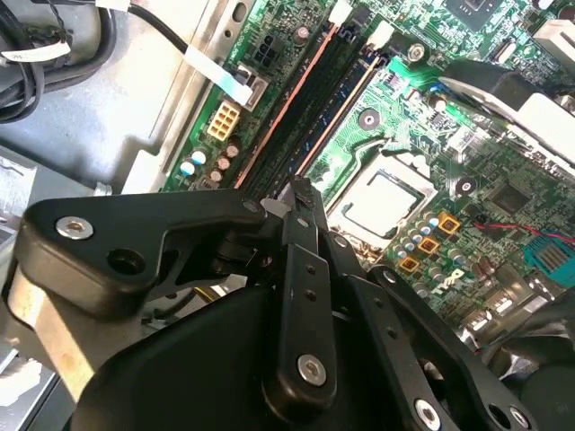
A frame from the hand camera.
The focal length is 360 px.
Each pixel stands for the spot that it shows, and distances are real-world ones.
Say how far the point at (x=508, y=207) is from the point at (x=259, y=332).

about 8.1in

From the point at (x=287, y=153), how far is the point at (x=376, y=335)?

about 5.3in

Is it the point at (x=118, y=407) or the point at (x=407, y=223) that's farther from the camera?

the point at (x=407, y=223)

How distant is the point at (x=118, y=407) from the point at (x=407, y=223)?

about 7.9in

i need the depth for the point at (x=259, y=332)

about 2.9in

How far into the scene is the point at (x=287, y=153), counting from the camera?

about 7.8in

